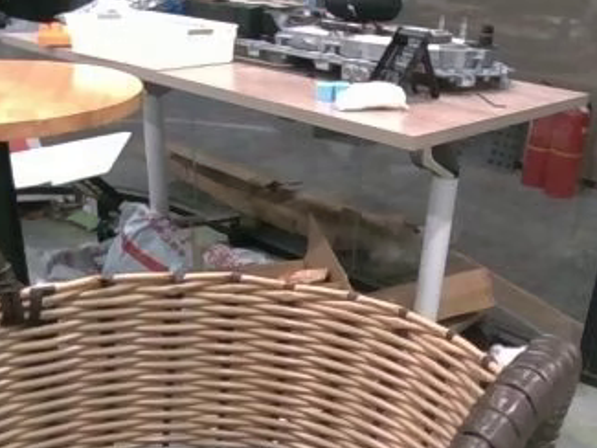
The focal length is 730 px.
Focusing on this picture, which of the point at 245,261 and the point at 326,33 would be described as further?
the point at 245,261

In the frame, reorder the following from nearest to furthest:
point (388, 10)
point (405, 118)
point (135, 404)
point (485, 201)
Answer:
point (135, 404) < point (405, 118) < point (388, 10) < point (485, 201)

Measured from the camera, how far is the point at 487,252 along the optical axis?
6.485 feet

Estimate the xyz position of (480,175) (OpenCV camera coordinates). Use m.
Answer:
(0.487, -0.128, 1.948)

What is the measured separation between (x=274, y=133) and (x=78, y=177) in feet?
2.35

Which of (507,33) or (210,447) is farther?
(507,33)

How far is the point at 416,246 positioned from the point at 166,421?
186.9 centimetres

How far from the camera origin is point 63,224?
2690 mm

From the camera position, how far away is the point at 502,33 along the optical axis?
181.2 cm

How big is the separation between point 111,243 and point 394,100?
1.19m

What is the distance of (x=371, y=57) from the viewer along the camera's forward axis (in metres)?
1.58

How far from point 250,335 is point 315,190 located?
7.268ft

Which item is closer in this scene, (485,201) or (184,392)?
(184,392)

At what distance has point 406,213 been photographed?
2.34 metres

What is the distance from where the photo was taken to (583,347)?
1812 millimetres

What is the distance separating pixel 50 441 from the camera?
0.40 meters

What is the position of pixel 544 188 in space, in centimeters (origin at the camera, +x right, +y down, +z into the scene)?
(62.2, -8.9, 182.4)

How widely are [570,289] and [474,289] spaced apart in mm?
247

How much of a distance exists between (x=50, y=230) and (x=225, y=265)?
3.154 ft

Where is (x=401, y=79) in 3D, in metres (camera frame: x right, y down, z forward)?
(0.199, -0.274, 1.431)

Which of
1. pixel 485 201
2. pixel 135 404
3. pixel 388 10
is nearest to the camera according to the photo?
pixel 135 404

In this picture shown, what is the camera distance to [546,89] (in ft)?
5.47

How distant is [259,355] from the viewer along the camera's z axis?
1.385ft
